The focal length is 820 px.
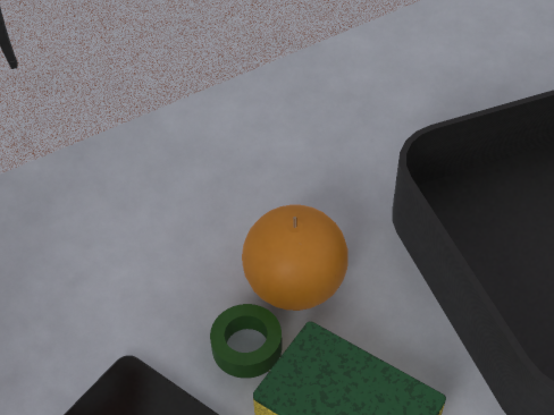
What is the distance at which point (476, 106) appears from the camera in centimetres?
79.5

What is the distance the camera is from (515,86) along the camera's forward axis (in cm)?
81.2

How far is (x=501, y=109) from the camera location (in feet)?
2.266

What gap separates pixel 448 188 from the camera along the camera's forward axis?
28.43 inches

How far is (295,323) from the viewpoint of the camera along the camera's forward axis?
63.9 cm

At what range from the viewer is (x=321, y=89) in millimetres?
815

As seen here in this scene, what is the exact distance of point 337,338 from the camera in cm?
59.3

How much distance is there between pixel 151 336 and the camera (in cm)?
63.5

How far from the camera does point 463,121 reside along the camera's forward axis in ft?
2.245

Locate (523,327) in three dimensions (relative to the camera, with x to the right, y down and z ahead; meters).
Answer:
(0.190, 0.092, 0.629)
